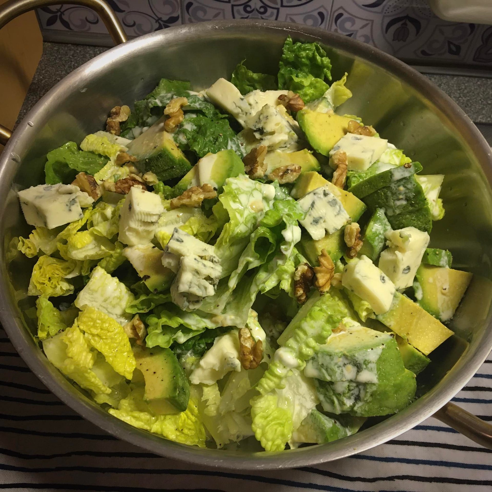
Operator: need distance the chopped romaine lettuce at pixel x=162, y=424 to the walnut piece at pixel x=194, y=196
I need it in centimeters.
Robot: 12.9 centimeters.
Operator: What distance separates the salad in pan at pixel x=242, y=261 from the spot at pixel x=23, y=135, in centimeters?
Robot: 14.9 centimeters.
Operator: What depth does the camera see the chopped romaine lettuce at pixel x=162, y=424 at, in centimeters?
Robot: 32.8 centimeters.
Operator: Relative to the crumbled blue cheese at pixel x=191, y=269, how far back does the spot at pixel x=291, y=166 sit, in centimeters?
Robot: 6.5 centimeters.
Operator: Depth reading at the salad in pan at pixel x=242, y=261, in centimeters?
Robot: 33.9 centimeters.
Operator: In this picture, how far from the camera is the walnut piece at pixel x=194, y=196, in centimeters?
Robot: 35.5 centimeters.
